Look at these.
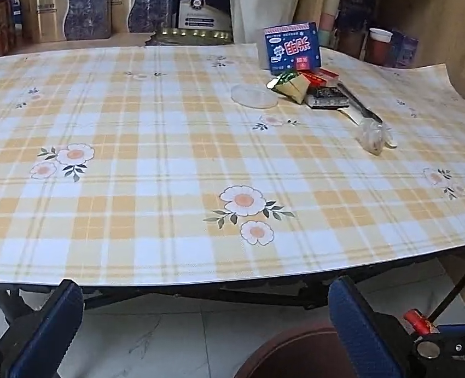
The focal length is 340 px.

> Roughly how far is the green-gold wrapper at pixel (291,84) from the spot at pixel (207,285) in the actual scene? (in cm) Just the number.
32.3
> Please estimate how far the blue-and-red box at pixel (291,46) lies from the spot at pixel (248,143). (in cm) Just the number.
25.2
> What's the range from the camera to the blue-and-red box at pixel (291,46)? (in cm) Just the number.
52.0
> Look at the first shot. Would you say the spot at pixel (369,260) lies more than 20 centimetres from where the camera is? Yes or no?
yes
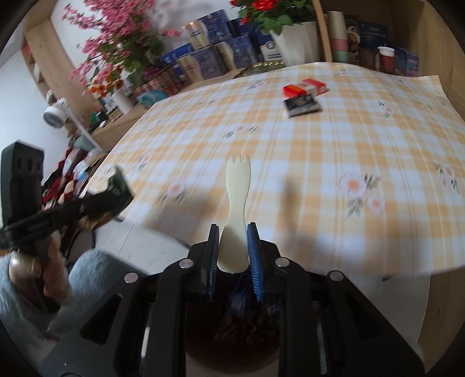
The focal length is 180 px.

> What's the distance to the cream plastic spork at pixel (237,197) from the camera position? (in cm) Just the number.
15.0
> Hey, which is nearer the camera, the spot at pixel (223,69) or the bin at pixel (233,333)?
bin at pixel (233,333)
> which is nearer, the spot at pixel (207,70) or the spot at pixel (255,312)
spot at pixel (255,312)
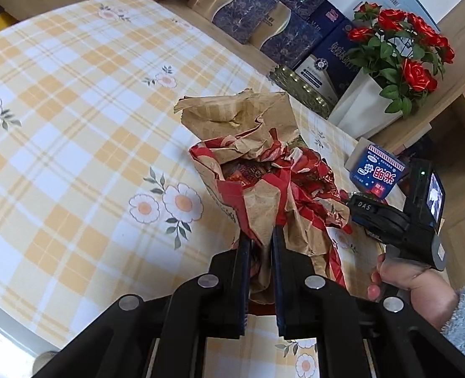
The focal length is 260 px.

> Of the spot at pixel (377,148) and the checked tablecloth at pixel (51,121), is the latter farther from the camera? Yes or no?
no
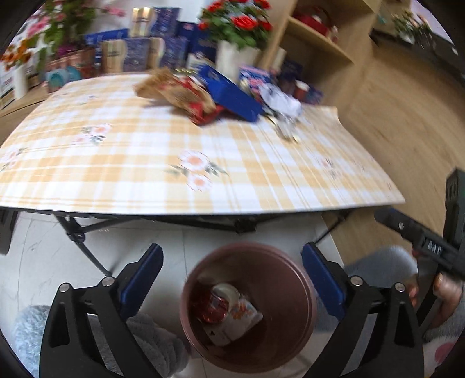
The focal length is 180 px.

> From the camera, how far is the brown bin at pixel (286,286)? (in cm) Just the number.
36.1
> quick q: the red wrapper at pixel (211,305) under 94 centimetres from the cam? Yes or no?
yes
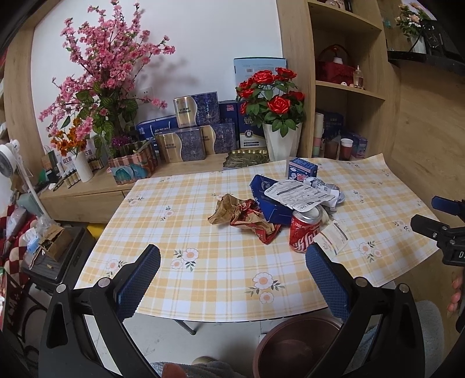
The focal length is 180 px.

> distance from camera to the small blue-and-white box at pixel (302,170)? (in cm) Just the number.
49.0
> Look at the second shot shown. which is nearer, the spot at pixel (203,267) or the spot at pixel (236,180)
spot at pixel (203,267)
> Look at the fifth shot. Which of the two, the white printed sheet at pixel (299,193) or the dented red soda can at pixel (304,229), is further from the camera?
white printed sheet
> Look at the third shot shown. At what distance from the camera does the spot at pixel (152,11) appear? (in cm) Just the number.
40.4
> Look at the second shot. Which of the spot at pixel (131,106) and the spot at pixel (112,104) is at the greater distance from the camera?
spot at pixel (112,104)
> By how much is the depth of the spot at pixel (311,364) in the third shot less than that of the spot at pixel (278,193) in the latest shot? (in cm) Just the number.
22.0
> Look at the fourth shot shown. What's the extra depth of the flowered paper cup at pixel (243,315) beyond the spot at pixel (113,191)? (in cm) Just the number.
27.1
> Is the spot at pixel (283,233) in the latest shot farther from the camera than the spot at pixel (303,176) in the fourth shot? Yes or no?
yes
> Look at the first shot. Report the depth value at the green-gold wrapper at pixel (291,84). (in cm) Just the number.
44.8
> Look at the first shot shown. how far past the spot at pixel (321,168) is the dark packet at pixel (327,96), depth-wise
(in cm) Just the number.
12.7
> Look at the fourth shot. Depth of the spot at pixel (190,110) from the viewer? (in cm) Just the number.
27.5
